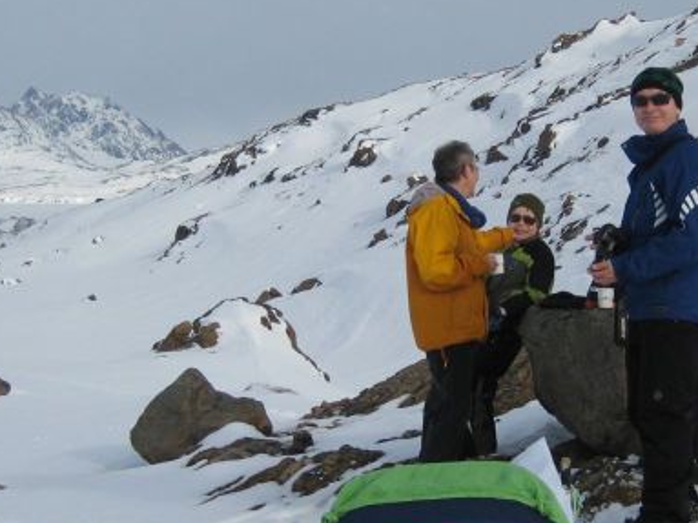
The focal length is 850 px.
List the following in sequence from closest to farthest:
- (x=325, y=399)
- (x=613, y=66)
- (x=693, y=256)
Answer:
1. (x=693, y=256)
2. (x=325, y=399)
3. (x=613, y=66)

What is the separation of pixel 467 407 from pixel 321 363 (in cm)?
1966

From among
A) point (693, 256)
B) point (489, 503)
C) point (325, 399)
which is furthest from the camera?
point (325, 399)

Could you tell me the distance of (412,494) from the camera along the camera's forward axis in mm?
2682

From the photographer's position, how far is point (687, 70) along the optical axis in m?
37.8

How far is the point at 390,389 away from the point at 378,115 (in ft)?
205

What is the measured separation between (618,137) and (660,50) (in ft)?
59.9

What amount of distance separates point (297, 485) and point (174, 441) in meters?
4.56

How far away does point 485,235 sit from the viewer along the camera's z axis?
5.88m

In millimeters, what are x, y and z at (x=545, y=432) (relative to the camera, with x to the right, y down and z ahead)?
(1748, 1528, 7389)

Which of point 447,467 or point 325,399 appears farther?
point 325,399

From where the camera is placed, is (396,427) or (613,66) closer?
(396,427)

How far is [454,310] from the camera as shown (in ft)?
19.4

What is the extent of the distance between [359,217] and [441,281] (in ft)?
136

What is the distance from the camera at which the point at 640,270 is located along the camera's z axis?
452 centimetres

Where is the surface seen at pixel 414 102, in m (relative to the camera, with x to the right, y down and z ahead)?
(6.00, -14.19, 77.23)

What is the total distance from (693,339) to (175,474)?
7687 mm

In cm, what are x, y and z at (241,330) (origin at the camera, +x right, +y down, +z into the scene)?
(-277, 184, 2305)

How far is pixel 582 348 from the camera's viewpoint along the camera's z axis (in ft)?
21.8

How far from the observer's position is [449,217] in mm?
5653

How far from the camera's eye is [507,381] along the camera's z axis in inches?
395

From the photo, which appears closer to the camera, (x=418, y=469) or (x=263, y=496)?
(x=418, y=469)

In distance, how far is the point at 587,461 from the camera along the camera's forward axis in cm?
651
